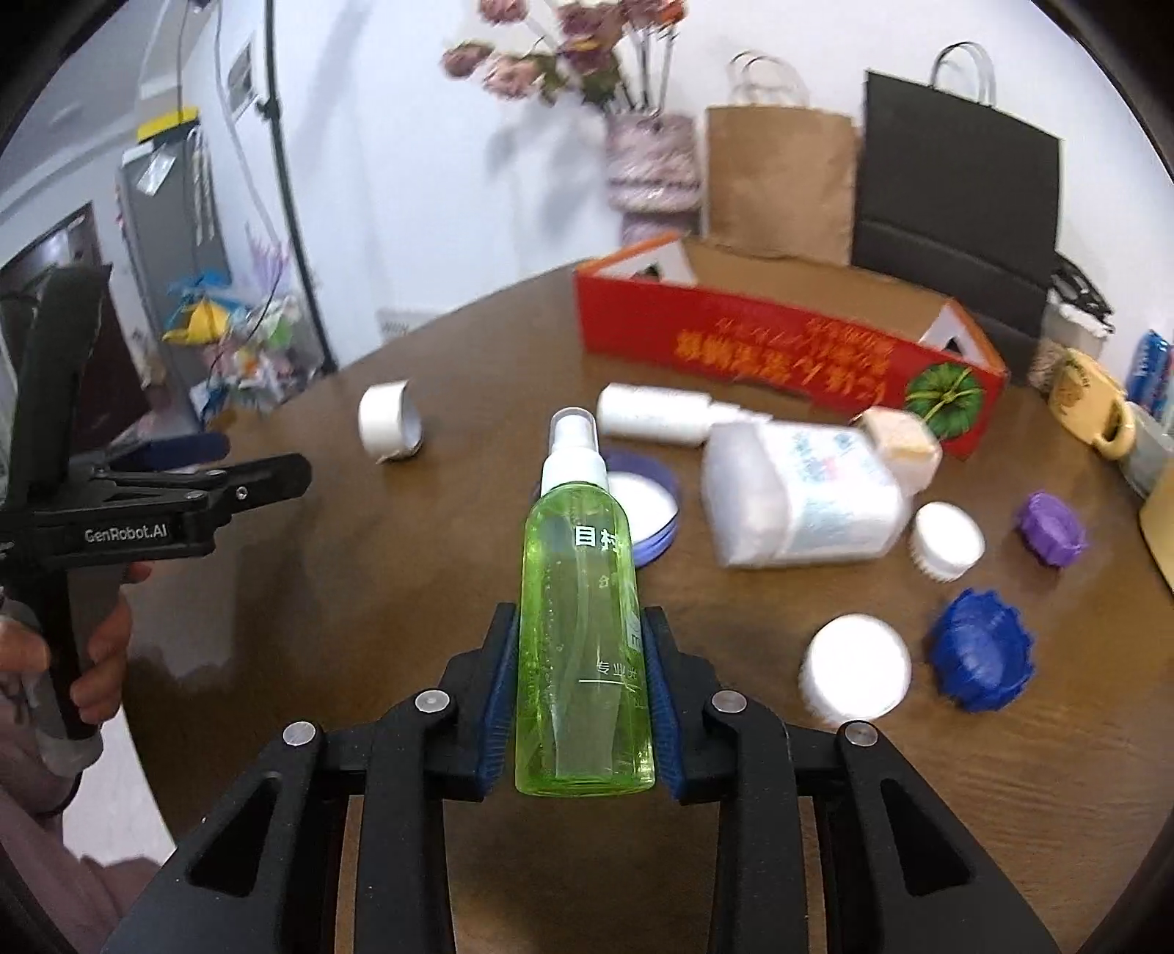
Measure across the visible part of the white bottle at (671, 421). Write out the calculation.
Physical size: about 3.1 cm
Edges: (669, 444), (675, 389)
Size in pixels = sqrt((675 - 669)^2 + (444 - 389)^2) = 55 px
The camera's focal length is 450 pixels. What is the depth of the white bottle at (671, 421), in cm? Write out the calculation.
Distance from the camera = focal length * physical size / size in pixels = 450 * 3.1 / 55 = 25.4 cm
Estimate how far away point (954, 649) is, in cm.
11.8
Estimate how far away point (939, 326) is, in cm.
32.4
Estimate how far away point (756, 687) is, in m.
0.143
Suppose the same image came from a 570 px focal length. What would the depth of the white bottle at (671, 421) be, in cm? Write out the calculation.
Distance from the camera = focal length * physical size / size in pixels = 570 * 3.1 / 55 = 32.1 cm
